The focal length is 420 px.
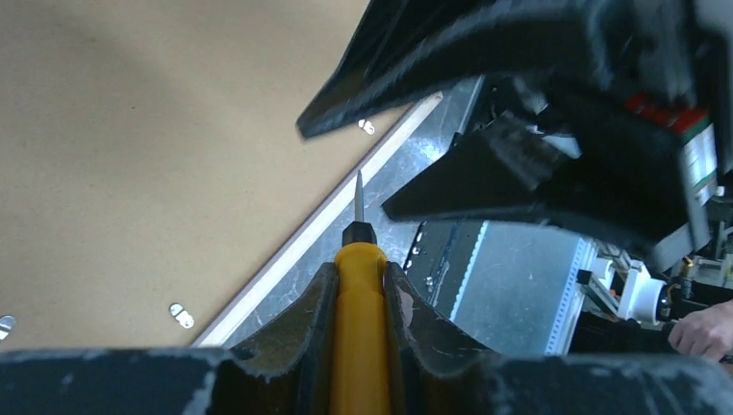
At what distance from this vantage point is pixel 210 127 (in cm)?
29.4

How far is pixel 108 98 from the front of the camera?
0.251m

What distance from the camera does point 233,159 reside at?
31.0cm

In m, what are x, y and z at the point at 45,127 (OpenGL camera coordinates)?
(-0.180, 0.045, -0.232)

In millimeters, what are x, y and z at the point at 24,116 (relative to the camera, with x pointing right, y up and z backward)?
(-186, 50, -226)

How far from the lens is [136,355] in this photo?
34 millimetres

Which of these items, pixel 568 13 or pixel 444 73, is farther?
pixel 444 73

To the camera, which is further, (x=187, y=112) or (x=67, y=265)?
(x=187, y=112)

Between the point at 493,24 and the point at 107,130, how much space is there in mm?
241

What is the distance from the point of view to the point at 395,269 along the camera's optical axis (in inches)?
5.13

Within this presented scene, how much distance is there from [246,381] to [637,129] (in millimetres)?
126

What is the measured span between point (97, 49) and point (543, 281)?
2.334 feet

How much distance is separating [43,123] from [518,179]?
0.253 meters

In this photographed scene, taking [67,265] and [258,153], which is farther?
[258,153]

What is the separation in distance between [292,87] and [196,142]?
93 mm

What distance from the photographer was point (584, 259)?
84.4 cm

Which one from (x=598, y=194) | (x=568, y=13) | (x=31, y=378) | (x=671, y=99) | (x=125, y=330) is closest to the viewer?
(x=31, y=378)

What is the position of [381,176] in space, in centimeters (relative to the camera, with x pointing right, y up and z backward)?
(1.5, 3.1, -43.1)

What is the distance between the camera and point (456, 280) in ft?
1.785

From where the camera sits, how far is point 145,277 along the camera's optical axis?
27.8 centimetres

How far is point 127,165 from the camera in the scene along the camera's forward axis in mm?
262

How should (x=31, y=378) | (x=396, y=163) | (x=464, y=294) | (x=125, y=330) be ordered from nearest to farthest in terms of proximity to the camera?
(x=31, y=378) → (x=125, y=330) → (x=396, y=163) → (x=464, y=294)

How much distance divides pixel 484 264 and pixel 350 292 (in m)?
0.501
